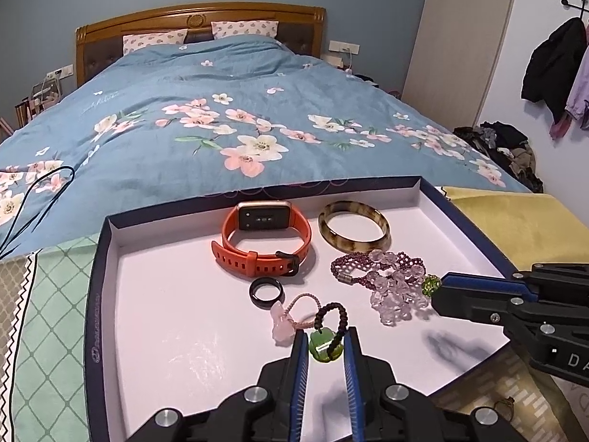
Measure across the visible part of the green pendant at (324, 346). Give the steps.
Real span: about 1.5 cm
Endpoints: (314, 330), (333, 360)
Span in pixels = sqrt((333 - 314)^2 + (360 - 330)^2) = 36 px
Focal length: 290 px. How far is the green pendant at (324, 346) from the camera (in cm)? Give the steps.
Depth = focal length * real span / span in pixels = 290 * 1.5 / 36 = 12.1 cm
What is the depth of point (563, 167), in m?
1.150
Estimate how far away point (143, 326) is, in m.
0.155
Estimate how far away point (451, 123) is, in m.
1.872
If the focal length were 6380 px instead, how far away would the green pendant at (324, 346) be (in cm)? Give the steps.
Depth = focal length * real span / span in pixels = 6380 * 1.5 / 36 = 265.8 cm
